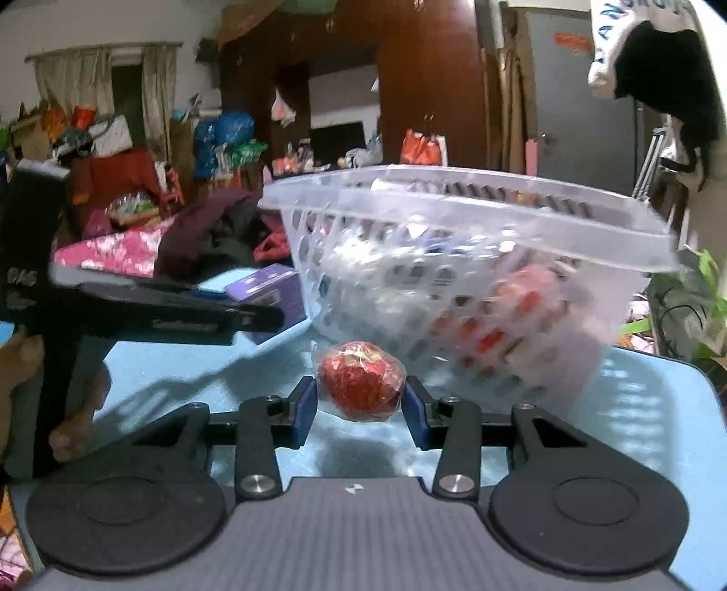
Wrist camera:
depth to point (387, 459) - 17 cm
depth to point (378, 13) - 179 cm
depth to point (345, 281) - 24 cm
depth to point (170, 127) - 286 cm
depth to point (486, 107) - 181 cm
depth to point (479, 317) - 18 cm
